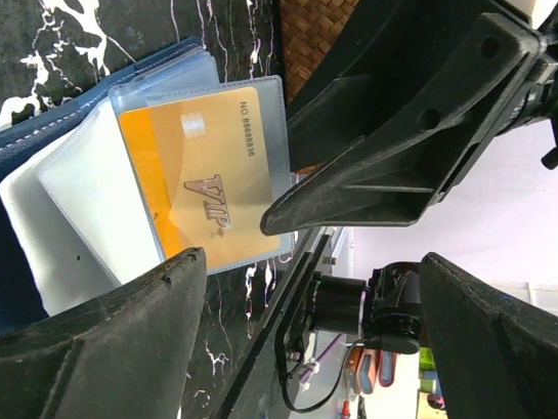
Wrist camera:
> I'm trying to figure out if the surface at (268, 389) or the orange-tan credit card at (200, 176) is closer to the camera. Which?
The orange-tan credit card at (200, 176)
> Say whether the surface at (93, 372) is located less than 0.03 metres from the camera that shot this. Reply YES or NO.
NO
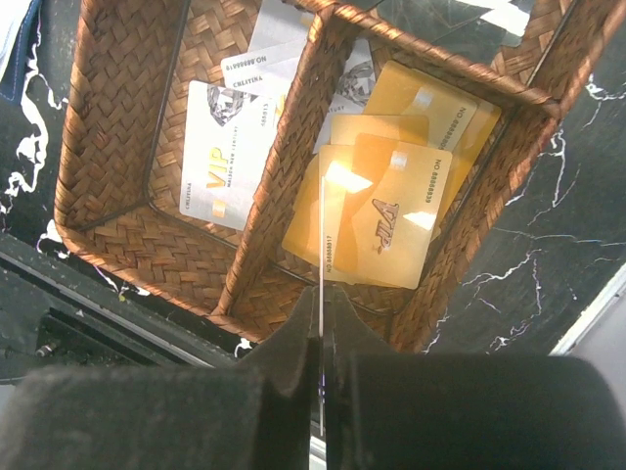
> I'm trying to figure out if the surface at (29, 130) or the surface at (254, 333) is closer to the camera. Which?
The surface at (254, 333)
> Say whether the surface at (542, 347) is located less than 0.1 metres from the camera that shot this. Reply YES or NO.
NO
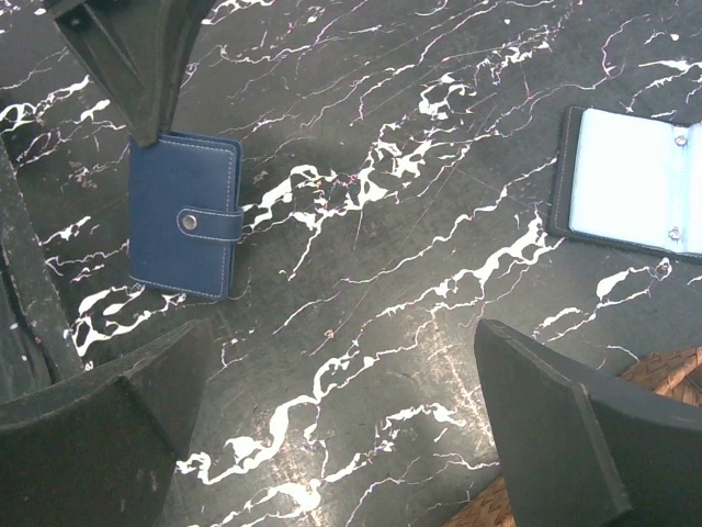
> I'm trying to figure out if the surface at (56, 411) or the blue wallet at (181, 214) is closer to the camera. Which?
The surface at (56, 411)
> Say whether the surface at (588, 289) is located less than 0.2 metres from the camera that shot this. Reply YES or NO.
NO
